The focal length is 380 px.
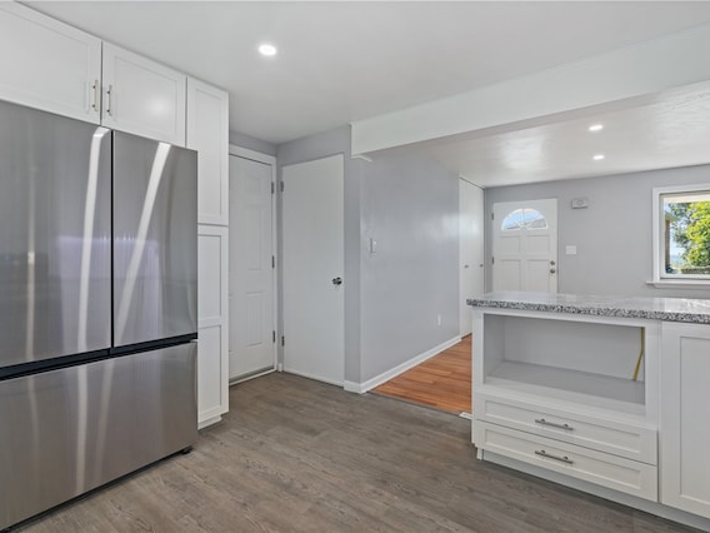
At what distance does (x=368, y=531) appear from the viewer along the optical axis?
1.66 metres

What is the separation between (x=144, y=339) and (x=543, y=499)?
223cm

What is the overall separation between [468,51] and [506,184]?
14.2 feet

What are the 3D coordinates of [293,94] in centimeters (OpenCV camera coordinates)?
(-45, -125, 272)

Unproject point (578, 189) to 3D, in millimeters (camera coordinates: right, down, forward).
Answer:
(3345, -1155, 5719)

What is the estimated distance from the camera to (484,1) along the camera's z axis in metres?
1.78

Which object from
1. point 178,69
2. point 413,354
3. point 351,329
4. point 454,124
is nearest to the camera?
point 178,69

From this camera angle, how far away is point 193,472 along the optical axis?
2080 millimetres

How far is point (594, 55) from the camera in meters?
2.25

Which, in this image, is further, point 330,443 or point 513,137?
point 513,137

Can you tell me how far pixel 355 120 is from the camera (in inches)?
128

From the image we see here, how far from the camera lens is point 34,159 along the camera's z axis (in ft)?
5.41

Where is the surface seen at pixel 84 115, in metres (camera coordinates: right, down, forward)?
(-1.42, -0.79, 1.93)

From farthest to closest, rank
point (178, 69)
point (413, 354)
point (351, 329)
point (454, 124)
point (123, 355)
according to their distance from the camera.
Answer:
point (413, 354), point (351, 329), point (454, 124), point (178, 69), point (123, 355)

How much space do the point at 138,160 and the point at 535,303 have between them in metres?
2.29

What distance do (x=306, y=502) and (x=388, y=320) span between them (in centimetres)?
207

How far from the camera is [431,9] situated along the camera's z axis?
6.00 ft

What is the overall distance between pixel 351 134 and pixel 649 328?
2.56 meters

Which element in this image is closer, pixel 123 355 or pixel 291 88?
pixel 123 355

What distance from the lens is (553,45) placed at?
7.04 feet

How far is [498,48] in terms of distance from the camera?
2.17 meters

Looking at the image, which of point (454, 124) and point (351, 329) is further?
point (351, 329)

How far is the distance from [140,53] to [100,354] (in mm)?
1709
